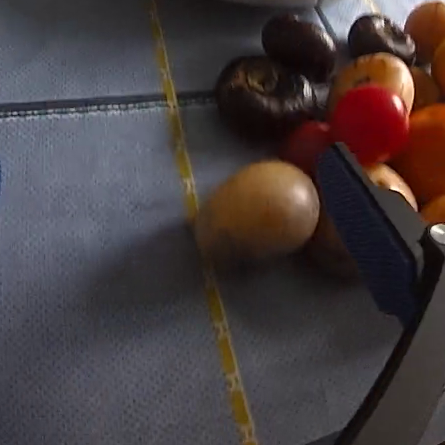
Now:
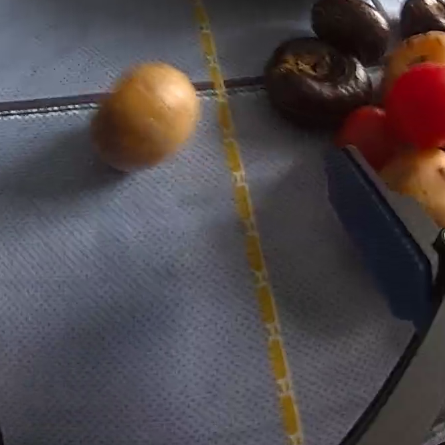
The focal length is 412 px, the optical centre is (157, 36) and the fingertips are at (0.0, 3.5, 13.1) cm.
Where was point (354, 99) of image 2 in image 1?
[300, 115]
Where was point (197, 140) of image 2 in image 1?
[149, 149]
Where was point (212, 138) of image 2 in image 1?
[164, 147]
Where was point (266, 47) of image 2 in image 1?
[218, 63]
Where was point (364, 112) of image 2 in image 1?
[309, 127]
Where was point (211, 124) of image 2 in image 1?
[163, 134]
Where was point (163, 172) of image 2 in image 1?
[117, 178]
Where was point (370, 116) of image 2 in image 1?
[314, 131]
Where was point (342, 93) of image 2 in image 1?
[289, 109]
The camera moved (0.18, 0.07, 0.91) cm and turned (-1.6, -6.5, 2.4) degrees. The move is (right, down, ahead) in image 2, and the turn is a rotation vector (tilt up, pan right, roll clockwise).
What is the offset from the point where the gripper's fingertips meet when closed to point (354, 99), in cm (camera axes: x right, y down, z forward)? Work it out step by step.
Match in image 1: (300, 115)
Lens distortion: too large to triangulate
Estimated depth: about 15.4 cm
Right of the camera: about 8.1 cm
Down from the camera: about 2.6 cm
Offset = (right, down, depth) - fingertips = (8.1, 2.6, 15.4) - (0.0, 3.5, 13.1) = (8.1, -0.9, 2.3) cm
Is that point where the fingertips would close? no
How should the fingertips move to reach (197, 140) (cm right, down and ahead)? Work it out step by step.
Match in image 1: (149, 149)
Lens distortion: small
With the camera's turn undone = (149, 149) rotated by (1.6, 6.5, -2.4) degrees = (200, 136)
Disparity in y = 136 - 140 = -4 px, too small to triangulate
Estimated depth: about 16.4 cm
Right of the camera = (x - centre x) * depth / focal length = (197 - 157) * 16.4 / 412 = 1.6 cm
Down from the camera = (y - centre y) * depth / focal length = (140 - 36) * 16.4 / 412 = 4.1 cm
Offset = (right, down, depth) - fingertips = (1.6, 4.1, 16.4) - (0.0, 3.5, 13.1) = (1.6, 0.6, 3.3) cm
Is that point where the fingertips would close? no
